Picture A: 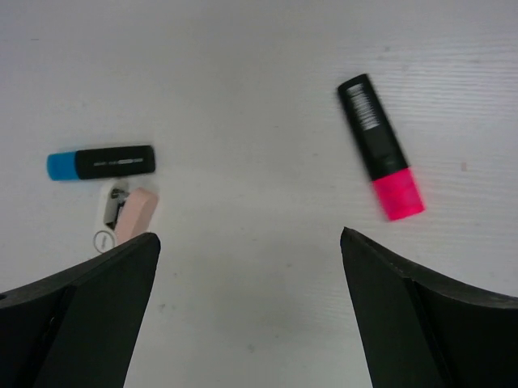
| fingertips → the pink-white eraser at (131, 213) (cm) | 15.5 |
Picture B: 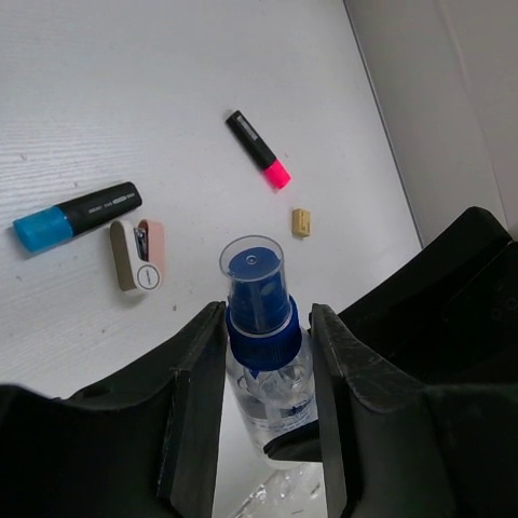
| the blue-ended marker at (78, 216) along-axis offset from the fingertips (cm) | 15.3 |
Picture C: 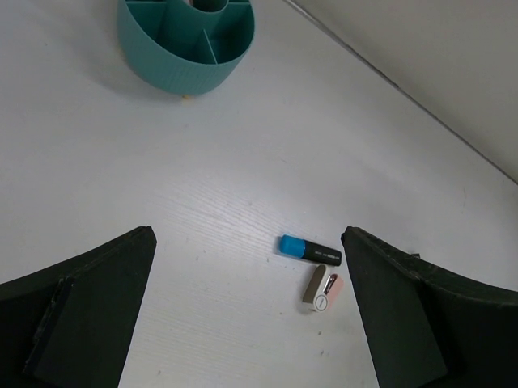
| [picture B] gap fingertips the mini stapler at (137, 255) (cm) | 23.2 |
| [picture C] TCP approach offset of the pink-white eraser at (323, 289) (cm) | 9.4 |
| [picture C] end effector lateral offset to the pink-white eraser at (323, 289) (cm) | 9.2 right |
